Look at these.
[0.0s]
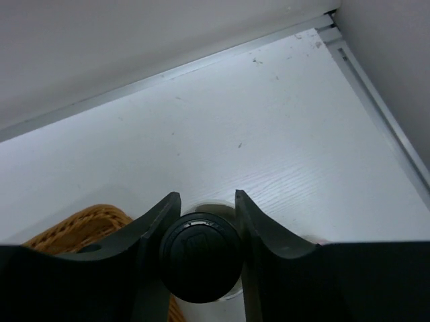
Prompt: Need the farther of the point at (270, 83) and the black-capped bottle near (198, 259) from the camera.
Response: point at (270, 83)

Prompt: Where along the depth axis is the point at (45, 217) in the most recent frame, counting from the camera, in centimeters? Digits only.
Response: 35.1

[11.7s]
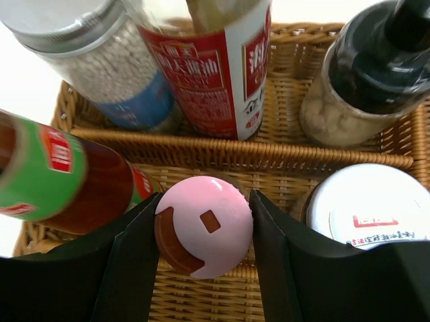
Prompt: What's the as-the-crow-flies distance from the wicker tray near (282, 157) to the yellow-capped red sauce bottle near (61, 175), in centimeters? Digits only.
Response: 14.1

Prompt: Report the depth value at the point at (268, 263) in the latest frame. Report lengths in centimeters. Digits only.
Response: 10.2

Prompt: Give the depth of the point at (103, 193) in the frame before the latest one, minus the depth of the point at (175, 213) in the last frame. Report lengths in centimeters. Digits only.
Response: 23.9

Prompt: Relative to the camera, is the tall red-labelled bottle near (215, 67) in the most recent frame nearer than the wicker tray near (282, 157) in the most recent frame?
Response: Yes

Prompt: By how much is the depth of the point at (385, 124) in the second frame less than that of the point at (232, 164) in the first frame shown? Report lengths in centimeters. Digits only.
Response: 19.3

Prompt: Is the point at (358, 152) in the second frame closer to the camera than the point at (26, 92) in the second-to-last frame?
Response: Yes

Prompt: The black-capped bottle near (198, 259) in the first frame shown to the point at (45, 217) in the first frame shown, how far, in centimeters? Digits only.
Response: 34.7

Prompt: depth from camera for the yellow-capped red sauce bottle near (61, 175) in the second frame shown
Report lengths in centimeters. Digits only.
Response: 10.3

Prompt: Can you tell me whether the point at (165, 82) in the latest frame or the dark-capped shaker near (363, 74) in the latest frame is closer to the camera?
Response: dark-capped shaker near (363, 74) in the latest frame

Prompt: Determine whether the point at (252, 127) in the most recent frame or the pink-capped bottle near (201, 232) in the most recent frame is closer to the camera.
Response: pink-capped bottle near (201, 232) in the most recent frame

